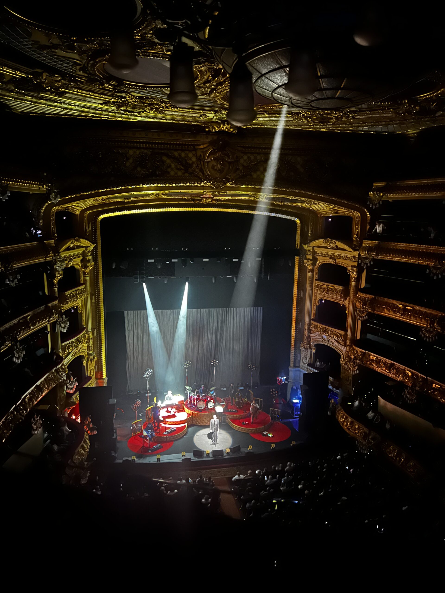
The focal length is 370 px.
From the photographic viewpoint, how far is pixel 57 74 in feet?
15.6

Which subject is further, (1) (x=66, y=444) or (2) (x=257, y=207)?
(2) (x=257, y=207)

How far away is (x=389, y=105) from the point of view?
5.57 m

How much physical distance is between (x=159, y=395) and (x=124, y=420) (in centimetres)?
215

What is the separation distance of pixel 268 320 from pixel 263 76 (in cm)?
1284

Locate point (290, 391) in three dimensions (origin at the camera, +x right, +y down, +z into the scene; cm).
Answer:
(263, 366, 1412)

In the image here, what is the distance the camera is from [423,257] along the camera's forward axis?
8.39 m

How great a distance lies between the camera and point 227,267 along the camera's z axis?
43.9 ft

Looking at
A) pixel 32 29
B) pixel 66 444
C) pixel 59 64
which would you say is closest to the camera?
pixel 32 29

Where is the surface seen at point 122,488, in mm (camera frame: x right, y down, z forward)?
(-2045, 3935, 7539)

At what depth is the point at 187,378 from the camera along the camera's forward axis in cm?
1545

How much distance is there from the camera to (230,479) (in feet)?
31.6

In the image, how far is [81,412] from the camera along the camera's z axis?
9945mm

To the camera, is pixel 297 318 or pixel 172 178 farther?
pixel 297 318

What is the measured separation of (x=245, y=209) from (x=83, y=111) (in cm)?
719

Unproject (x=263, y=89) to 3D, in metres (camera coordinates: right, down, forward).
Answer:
(0.33, -1.65, 2.94)

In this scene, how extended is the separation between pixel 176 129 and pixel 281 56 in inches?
245

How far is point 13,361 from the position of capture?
7527 mm

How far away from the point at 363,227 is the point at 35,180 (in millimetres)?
8185

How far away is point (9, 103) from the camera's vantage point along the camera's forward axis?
20.0 ft

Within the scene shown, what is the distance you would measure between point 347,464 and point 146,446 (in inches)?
222

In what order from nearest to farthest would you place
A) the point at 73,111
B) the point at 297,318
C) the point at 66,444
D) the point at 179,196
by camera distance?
the point at 73,111
the point at 66,444
the point at 179,196
the point at 297,318
